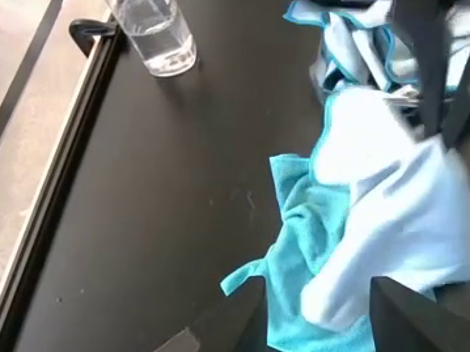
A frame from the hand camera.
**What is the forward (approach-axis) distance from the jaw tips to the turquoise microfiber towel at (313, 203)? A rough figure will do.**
Something like 15 in.

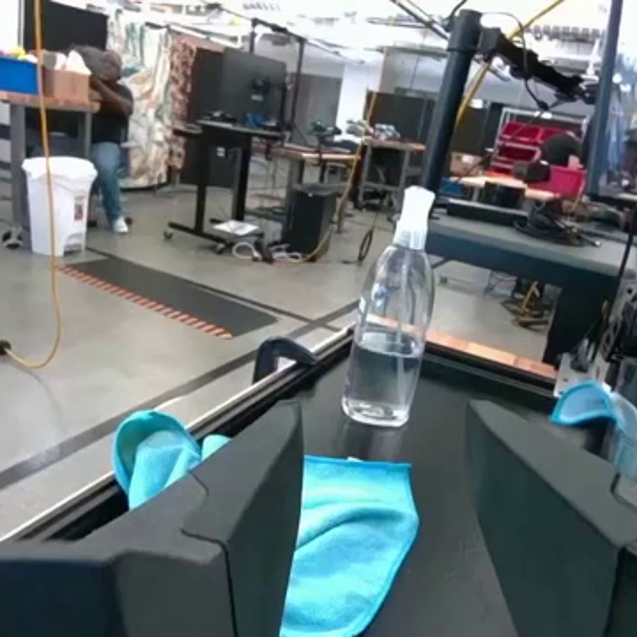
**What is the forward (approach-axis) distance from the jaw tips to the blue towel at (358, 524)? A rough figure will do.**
Something like 11 in.

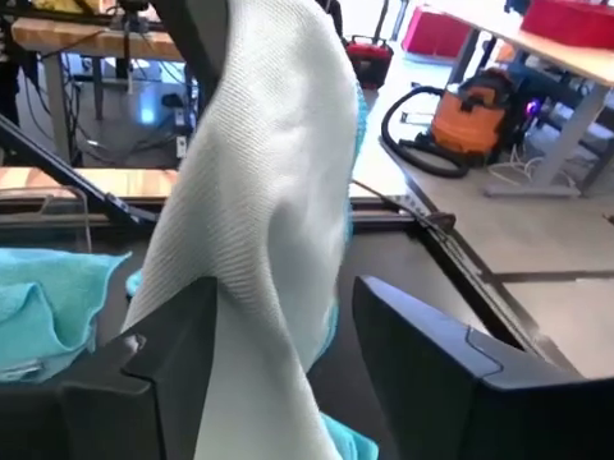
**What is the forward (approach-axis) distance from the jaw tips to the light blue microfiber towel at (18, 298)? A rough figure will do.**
Something like 10 in.

